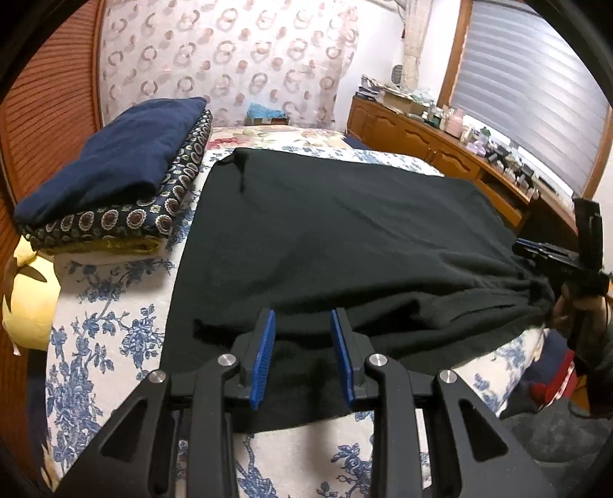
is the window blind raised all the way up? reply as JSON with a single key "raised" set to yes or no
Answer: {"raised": "no"}
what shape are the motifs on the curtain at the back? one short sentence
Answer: They are mostly rings and round dots.
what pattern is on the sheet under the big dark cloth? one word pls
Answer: Floral
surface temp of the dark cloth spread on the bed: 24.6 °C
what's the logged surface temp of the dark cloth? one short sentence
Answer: The dark cloth's surface temp is 24.6 °C.
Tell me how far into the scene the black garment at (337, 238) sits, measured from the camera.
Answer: It's roughly 21.8 cm from the lens.
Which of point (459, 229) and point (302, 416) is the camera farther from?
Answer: That's point (459, 229).
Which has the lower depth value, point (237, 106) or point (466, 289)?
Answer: Point (466, 289).
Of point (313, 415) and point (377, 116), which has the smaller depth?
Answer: Point (313, 415) is nearer.
